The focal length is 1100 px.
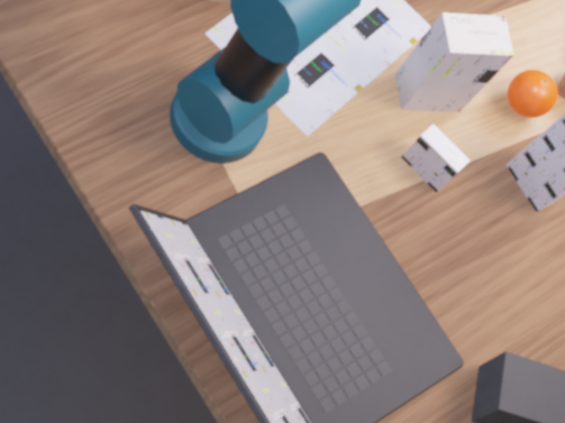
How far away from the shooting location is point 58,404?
7.178 feet

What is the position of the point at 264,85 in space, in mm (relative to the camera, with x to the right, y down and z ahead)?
(-22, -155, 1351)

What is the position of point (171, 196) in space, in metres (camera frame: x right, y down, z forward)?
(-0.148, -0.019, 1.459)

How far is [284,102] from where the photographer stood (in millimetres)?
1567

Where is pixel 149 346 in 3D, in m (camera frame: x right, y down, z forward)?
(-0.277, 0.282, 2.290)

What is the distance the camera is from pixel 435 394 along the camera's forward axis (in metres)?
1.463

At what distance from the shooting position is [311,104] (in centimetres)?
157.8

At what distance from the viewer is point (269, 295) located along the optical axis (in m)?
1.432

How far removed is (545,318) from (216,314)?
1.747ft

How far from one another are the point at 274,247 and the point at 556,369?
1.299 ft

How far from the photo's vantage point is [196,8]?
158.4 centimetres

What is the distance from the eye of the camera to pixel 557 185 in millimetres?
1559

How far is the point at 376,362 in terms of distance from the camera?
1.441m

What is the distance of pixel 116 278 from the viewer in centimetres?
232.4
